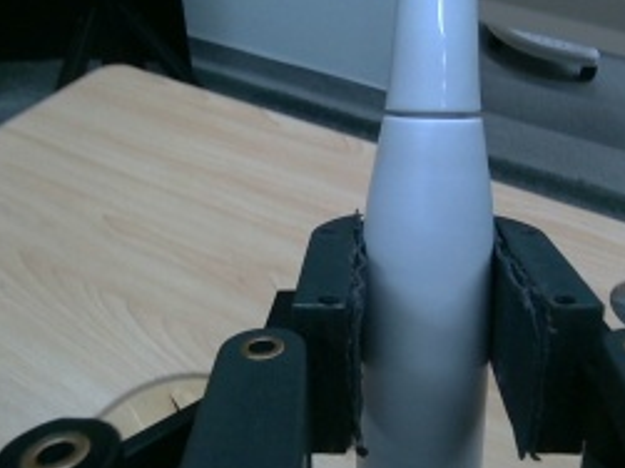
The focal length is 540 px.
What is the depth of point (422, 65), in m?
0.087
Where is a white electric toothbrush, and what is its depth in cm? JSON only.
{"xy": [427, 220], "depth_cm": 8.8}
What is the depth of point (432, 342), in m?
0.092
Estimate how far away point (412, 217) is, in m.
0.089
